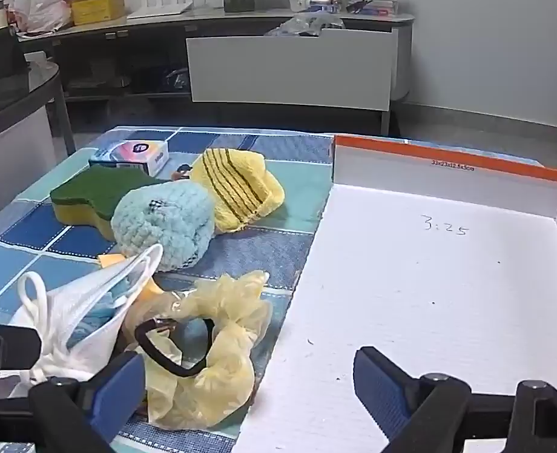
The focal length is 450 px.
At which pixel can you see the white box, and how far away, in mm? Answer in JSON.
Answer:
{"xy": [458, 309], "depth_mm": 274}

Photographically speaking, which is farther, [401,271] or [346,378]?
[401,271]

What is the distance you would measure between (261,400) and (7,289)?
0.220 m

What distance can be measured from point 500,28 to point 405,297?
1.593 meters

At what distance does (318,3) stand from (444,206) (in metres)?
1.146

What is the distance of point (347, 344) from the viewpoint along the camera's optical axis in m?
0.253

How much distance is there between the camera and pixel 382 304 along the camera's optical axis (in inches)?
11.05

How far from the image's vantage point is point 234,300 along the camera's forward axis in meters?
0.239

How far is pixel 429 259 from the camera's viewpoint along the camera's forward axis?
32.1 cm

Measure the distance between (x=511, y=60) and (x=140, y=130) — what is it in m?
1.505

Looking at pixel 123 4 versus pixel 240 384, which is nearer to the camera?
pixel 240 384

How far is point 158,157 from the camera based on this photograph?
46.0 centimetres

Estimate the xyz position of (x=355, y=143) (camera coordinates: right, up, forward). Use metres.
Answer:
(0.070, 0.075, 0.401)

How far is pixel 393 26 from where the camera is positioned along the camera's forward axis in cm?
122.5

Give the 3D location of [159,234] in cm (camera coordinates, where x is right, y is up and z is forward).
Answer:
(-7.5, -0.5, 28.0)

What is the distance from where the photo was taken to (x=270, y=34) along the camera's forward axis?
1229 millimetres

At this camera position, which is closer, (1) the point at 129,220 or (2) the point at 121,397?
(2) the point at 121,397

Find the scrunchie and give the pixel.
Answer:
(203, 340)

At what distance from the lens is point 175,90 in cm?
148.9
